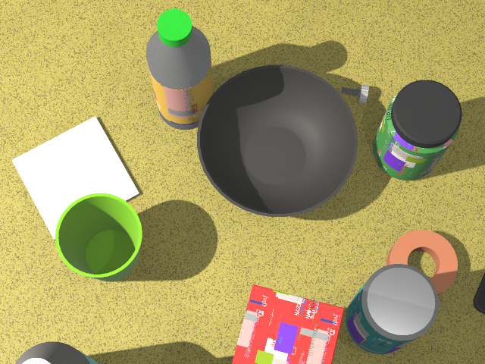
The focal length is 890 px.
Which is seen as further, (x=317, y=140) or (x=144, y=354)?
(x=317, y=140)

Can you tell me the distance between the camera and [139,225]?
810mm

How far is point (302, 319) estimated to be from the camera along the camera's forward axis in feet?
2.158

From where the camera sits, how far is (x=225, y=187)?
879 mm

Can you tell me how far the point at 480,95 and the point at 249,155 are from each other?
0.254 meters

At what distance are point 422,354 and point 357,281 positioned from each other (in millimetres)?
94

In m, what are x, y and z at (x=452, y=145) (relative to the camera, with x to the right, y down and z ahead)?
(0.218, -0.038, 0.926)

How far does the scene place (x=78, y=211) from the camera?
2.717 ft

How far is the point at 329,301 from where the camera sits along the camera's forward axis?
0.878 meters

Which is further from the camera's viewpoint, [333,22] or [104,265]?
[333,22]

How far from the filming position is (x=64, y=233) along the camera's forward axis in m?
0.822

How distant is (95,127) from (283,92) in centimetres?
19.9

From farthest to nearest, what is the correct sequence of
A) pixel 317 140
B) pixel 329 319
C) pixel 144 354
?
pixel 317 140 > pixel 144 354 > pixel 329 319

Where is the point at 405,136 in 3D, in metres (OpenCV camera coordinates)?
(0.149, -0.042, 0.812)

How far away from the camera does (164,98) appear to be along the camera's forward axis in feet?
2.818

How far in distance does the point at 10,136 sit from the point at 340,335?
0.395 meters

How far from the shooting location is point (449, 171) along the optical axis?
918 millimetres
